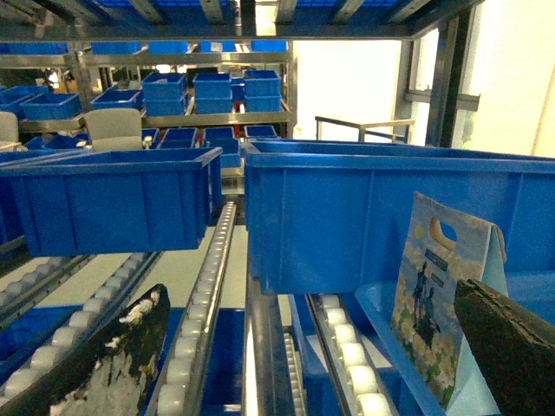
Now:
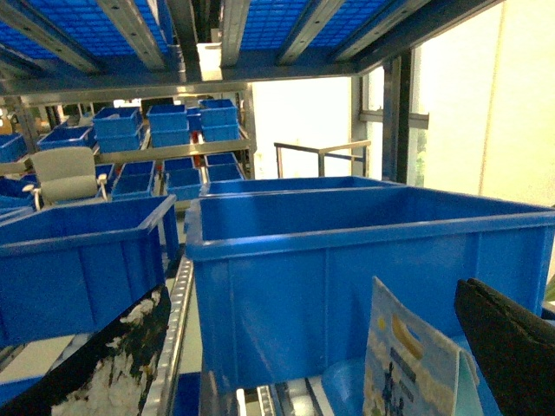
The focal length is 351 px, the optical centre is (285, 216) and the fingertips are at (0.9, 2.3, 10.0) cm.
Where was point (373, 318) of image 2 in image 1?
[411, 230]
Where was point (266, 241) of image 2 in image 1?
[319, 156]
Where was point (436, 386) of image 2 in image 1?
[466, 266]
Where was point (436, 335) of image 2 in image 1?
[471, 219]
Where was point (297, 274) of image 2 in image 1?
[342, 192]
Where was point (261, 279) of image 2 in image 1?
[311, 192]
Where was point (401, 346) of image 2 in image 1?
[436, 244]
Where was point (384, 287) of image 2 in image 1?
[425, 197]
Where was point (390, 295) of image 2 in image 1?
[430, 201]
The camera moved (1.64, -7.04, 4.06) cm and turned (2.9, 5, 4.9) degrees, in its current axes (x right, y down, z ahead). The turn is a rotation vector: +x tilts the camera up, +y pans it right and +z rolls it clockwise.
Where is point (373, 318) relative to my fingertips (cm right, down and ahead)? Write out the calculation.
Match in image 1: (411, 230)
Lens distortion: small
With the camera's turn undone = (411, 230) rotated by (-2.9, -5, -4.9) degrees = (379, 238)
Parallax in y = 238 - 318 = -80 px
Pixels from centre = 238 - 216 = 22 px
Depth = (focal length · move down - pixels from centre · move ahead) / parallax = (351 · (-7.04) - 22 · 4.06) / (-80) = (-2471.04 - 89.32) / (-80) = -2560.36 / (-80) = 32.0 cm
Right of the camera = (x - centre x) · depth / focal length = (373 - 285) · 32.0 / 351 = 8.0 cm
Down from the camera = (y - centre y) · depth / focal length = (318 - 216) · 32.0 / 351 = 9.3 cm
From the fingertips = (right, down, depth) - fingertips = (8.0, 9.3, 32.0) - (0.9, 2.3, 10.0) = (7.1, 7.0, 22.0) cm
Would the fingertips close on that exact spot? no
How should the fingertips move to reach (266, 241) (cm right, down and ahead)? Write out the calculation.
Match in image 1: (319, 156)
Lens distortion: small
With the camera's turn undone = (319, 156) rotated by (-2.9, -5, -4.9) degrees = (284, 173)
Parallax in y = 173 - 241 = -68 px
Pixels from centre = 173 - 216 = -43 px
Depth = (focal length · move down - pixels from centre · move ahead) / parallax = (351 · (-7.04) - (-43) · 4.06) / (-68) = (-2471.04 - (-174.58)) / (-68) = -2296.46 / (-68) = 33.8 cm
Right of the camera = (x - centre x) · depth / focal length = (266 - 285) · 33.8 / 351 = -1.8 cm
Down from the camera = (y - centre y) · depth / focal length = (241 - 216) · 33.8 / 351 = 2.4 cm
From the fingertips = (right, down, depth) - fingertips = (-1.8, 2.4, 33.8) - (0.9, 2.3, 10.0) = (-2.7, 0.1, 23.8) cm
Would the fingertips close on that exact spot? no
